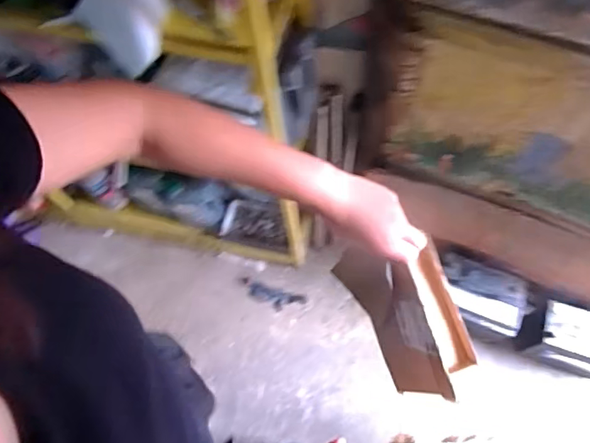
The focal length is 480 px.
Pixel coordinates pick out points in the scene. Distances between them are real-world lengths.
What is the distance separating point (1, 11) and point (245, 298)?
1037 mm

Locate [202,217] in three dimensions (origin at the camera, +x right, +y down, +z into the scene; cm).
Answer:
(-27.6, -1.3, 143.5)

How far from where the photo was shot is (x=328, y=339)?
1490mm

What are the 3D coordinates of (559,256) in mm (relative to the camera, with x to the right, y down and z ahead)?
(645, 85, 1145)

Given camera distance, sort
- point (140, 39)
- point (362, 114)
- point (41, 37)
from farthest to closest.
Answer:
point (362, 114) → point (41, 37) → point (140, 39)

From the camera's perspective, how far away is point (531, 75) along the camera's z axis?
776 millimetres

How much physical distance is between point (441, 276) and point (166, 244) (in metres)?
1.144

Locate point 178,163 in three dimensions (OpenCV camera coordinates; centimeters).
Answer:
(-11.5, -5.8, 47.8)

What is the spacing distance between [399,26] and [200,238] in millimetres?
997

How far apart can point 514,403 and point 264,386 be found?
0.724 m

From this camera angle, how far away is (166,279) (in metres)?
1.606

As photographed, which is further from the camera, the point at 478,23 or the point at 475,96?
the point at 475,96

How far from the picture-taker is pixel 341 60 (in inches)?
44.70

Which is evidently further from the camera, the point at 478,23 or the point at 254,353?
the point at 254,353

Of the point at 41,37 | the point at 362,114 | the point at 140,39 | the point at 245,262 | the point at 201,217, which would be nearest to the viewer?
the point at 140,39

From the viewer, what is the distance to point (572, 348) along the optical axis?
1.212 m

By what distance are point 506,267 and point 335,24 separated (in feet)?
2.655

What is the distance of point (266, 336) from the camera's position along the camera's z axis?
1.520 meters

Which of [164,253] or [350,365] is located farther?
[164,253]

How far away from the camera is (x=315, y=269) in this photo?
156.8 centimetres

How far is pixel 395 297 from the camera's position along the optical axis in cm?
58.6

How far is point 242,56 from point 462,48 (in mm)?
378

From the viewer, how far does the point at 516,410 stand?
1.352m
